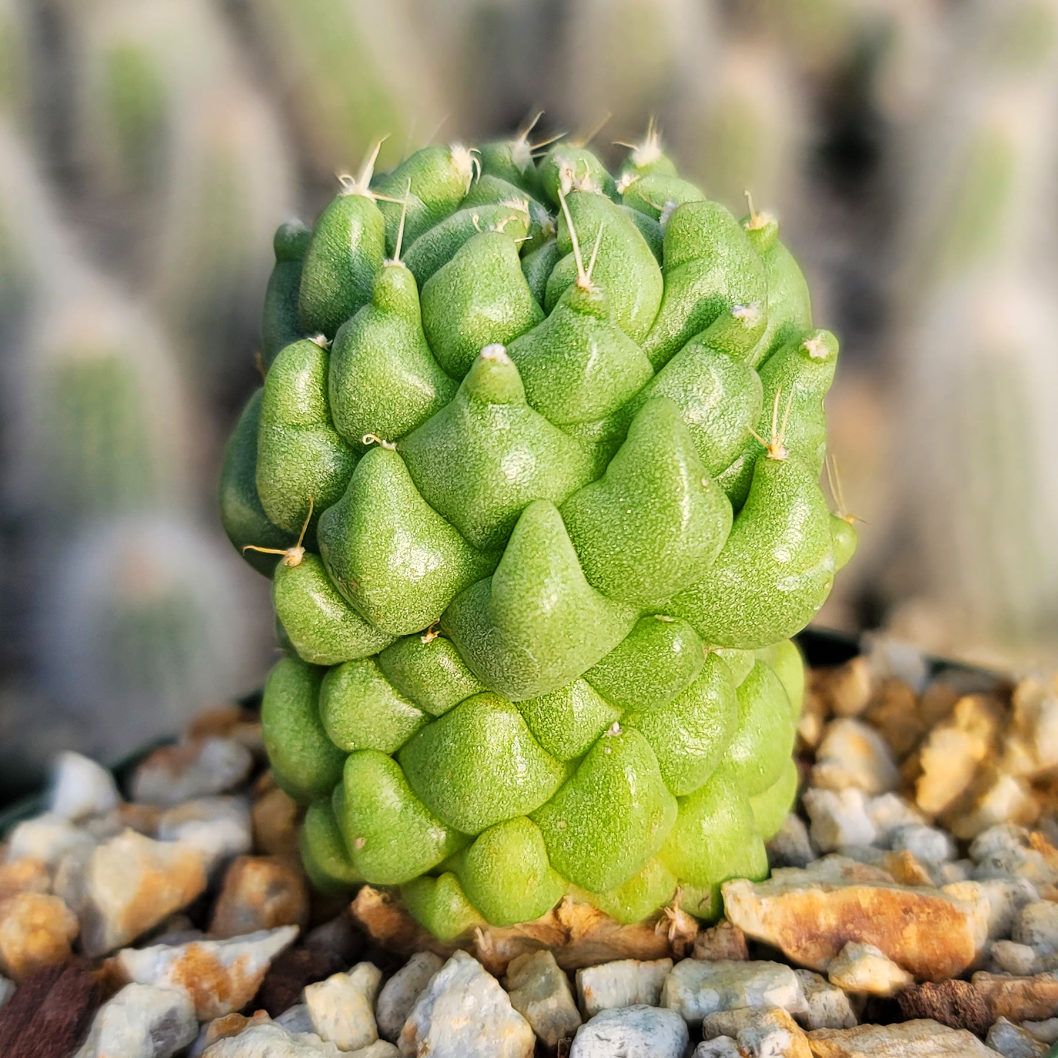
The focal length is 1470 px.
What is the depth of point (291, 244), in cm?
10.1
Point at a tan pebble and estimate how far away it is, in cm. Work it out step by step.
Pixel: (858, 917)
Edges: (725, 903), (985, 938)
Apparent size = √((985 − 725)² + (938 − 903)²) = 262 px
Actual size ≈ 1.7 cm
Distance from the camera = focal length × actual size ÷ apparent size = 1470 × 1.7 ÷ 262 = 9.5 cm
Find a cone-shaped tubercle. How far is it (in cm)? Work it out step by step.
Pixel: (649, 513)
Edges: (628, 602), (674, 405)
Apparent size = √((674 − 628)² + (602 − 405)²) = 202 px
Actual size ≈ 1.2 cm
Distance from the camera = focal length × actual size ÷ apparent size = 1470 × 1.2 ÷ 202 = 8.7 cm
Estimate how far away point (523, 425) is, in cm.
8.4
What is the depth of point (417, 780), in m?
0.092
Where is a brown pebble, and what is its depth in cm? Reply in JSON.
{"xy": [260, 896], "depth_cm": 10.5}
